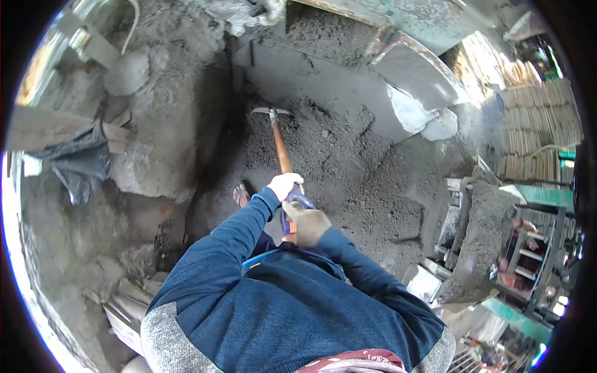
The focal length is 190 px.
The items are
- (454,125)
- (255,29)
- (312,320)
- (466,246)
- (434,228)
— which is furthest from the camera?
(434,228)

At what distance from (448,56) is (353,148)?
1.53m

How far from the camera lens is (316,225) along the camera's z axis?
18.67 inches

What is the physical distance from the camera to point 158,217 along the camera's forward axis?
1.03 metres

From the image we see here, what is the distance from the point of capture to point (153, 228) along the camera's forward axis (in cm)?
101.0

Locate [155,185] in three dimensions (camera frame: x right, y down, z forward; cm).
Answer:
(-67.1, -1.2, 73.4)

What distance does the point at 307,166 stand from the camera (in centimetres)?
129.4

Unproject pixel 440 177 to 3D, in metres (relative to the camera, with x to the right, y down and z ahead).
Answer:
(1.203, -0.088, 1.267)

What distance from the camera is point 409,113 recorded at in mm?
892

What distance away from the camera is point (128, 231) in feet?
3.00

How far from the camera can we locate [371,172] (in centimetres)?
132.5

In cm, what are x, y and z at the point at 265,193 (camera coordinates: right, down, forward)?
(-8.6, 1.3, 53.5)

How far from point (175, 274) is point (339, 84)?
1.05m

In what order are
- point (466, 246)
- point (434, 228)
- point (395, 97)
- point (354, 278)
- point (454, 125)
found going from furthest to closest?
point (434, 228) → point (454, 125) → point (395, 97) → point (466, 246) → point (354, 278)

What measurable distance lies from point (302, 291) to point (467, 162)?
6.466 ft

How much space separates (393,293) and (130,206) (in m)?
1.40

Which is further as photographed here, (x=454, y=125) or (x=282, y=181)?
(x=454, y=125)

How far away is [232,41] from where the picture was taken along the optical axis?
0.72 meters

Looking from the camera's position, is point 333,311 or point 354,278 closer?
point 333,311

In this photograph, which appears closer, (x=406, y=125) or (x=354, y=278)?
(x=354, y=278)

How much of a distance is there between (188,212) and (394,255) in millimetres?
1629

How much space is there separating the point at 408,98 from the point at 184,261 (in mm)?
1084

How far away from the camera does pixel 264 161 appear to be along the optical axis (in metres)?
1.29
